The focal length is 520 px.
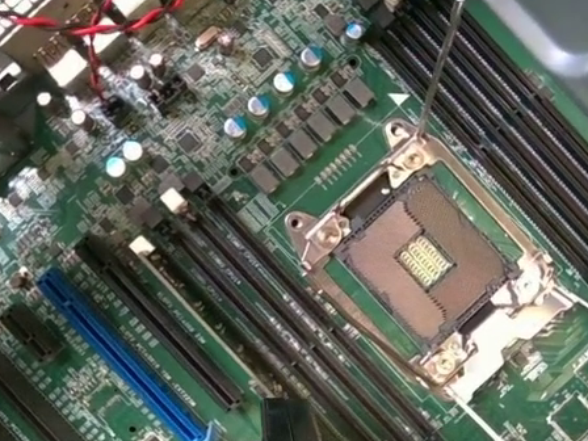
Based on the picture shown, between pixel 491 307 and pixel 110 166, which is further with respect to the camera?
pixel 491 307

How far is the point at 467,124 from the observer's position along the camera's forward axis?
21.5 centimetres

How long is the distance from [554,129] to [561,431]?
0.125m

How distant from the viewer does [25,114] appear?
0.201m

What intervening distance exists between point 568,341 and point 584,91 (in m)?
0.103

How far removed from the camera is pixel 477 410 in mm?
221

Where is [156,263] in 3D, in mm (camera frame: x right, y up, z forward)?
(-53, -16, 194)

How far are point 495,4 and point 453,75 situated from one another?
3.6 cm

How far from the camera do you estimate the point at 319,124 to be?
0.679ft

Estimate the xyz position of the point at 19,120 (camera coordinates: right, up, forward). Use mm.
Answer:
(-112, 41, 201)

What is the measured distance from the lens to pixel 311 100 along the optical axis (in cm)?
21.3

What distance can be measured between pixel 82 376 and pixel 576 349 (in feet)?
0.673

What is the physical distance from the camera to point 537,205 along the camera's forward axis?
0.218 metres

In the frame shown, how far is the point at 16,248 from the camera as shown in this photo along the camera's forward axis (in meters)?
0.201

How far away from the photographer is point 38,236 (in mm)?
202

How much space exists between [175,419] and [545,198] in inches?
6.88

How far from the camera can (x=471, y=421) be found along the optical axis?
0.719 ft

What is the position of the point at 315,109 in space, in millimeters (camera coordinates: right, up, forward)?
(9, 45, 214)

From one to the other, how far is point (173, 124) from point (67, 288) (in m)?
0.078
